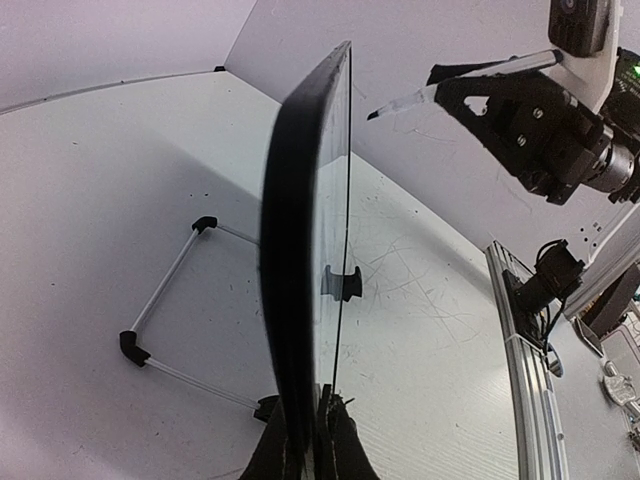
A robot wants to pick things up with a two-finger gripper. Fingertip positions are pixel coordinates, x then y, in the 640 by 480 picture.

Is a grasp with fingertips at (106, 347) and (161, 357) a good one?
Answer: Yes

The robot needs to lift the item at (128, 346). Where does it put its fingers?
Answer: [[101, 320], [167, 380]]

